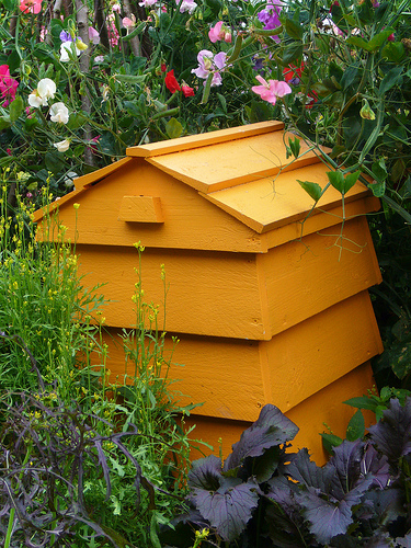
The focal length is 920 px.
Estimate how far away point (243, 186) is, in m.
1.829
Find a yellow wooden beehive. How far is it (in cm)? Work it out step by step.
Pixel: (239, 273)
Endpoints: (127, 151), (351, 411)
Size in the image = √((351 − 127)² + (411 − 151)²) = 343 px
Physical size ≈ 68.4 cm
Distance = focal length × physical size / size in the image = 920 × 68.4 / 343 = 183.5 cm
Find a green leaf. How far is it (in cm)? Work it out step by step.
Pixel: (370, 43)
Endpoints: (349, 44), (392, 32)
Size in the image = √((392 − 349)² + (44 − 32)²) = 45 px
Physical size ≈ 8.6 cm
Distance = focal length × physical size / size in the image = 920 × 8.6 / 45 = 175.8 cm
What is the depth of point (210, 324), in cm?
179.3
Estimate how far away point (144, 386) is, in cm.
166.5
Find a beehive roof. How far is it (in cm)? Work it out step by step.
Pixel: (236, 174)
Endpoints: (35, 214), (367, 191)
Size in the image = √((367 − 35)² + (214 − 191)²) = 333 px
Physical size ≈ 67.3 cm
Distance = focal length × physical size / size in the image = 920 × 67.3 / 333 = 185.9 cm
